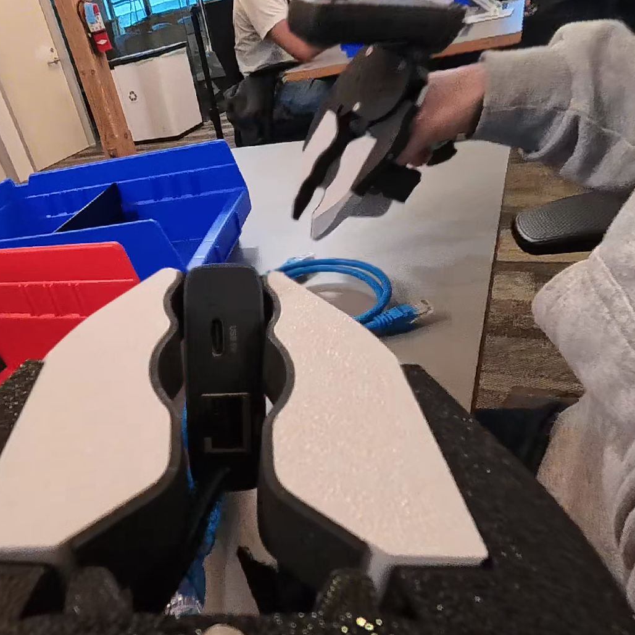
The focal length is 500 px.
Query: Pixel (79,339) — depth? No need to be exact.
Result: Roughly 0.09 m
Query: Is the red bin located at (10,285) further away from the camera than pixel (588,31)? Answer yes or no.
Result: No
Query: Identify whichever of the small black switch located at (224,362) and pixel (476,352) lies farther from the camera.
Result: Pixel (476,352)
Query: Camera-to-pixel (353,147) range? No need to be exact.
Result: Roughly 0.40 m
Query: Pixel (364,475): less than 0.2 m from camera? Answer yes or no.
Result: Yes
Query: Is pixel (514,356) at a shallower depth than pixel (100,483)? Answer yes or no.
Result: No
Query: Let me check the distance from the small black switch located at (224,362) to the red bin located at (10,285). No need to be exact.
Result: Roughly 0.30 m
